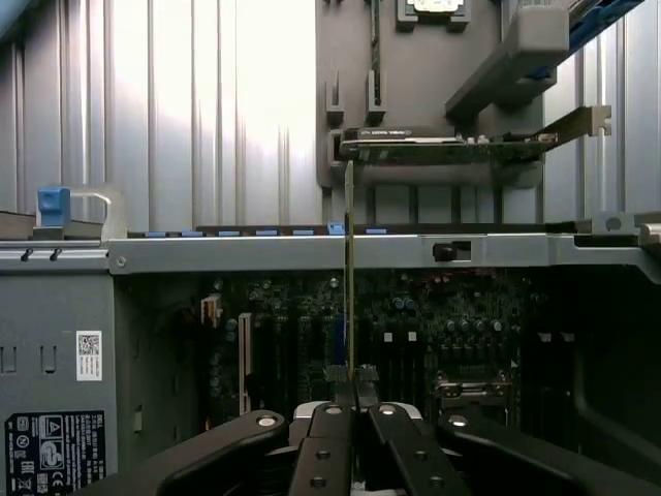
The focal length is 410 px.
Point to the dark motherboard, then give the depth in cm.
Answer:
(444, 320), 35.6 cm

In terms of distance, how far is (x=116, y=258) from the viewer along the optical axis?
202 mm

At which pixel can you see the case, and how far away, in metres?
(257, 251), 0.203 metres

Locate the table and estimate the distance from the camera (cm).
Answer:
[155,102], 36.6 cm

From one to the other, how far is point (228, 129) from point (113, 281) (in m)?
0.206

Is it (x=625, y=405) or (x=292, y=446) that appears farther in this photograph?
(x=625, y=405)

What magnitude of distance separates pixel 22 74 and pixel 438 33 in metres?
0.378

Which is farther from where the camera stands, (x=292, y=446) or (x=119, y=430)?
(x=119, y=430)

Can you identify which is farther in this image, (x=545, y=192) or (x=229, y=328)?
(x=545, y=192)

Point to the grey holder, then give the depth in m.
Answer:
(414, 84), 0.365 m

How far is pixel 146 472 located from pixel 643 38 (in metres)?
0.511

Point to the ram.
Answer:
(348, 269)

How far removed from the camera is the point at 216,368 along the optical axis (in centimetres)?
34.6

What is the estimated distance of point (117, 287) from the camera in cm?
21.0

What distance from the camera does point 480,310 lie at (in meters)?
0.358

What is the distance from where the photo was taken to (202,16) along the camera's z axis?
1.208ft

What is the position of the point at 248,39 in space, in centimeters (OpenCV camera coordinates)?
(-7.4, -19.5, 36.9)

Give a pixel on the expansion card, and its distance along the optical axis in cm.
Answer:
(455, 151), 30.6 cm

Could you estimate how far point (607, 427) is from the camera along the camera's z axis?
0.321 meters

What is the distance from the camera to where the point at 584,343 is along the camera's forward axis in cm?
34.9

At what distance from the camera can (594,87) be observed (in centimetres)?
38.0

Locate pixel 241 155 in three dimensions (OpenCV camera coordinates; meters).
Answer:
(-0.080, -0.088, 0.368)

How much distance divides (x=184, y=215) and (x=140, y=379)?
16.9 cm
